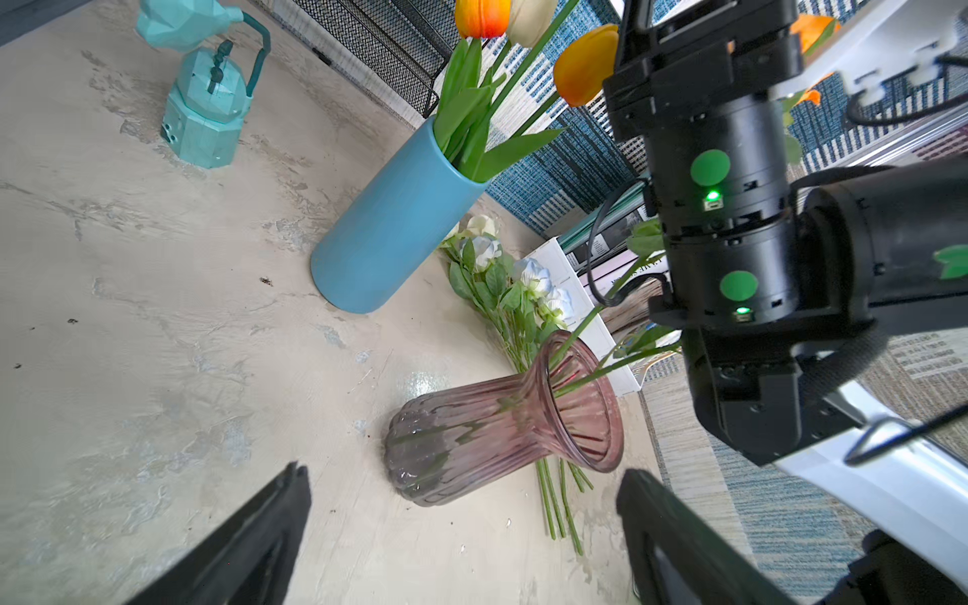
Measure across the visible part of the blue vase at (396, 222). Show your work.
Physical size ~ 8.1 cm
Edge pixels: (362, 192), (431, 253)
Apparent size = sqrt((431 - 362)**2 + (253 - 192)**2) = 92 px
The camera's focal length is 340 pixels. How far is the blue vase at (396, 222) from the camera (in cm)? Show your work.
Distance = focal length * physical size / apparent size = 340 * 8.1 / 92 = 29.9 cm
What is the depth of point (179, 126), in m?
0.315
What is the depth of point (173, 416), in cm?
25.1
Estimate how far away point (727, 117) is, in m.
0.138
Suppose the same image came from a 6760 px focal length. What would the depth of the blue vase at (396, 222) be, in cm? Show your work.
Distance = focal length * physical size / apparent size = 6760 * 8.1 / 92 = 595.2 cm
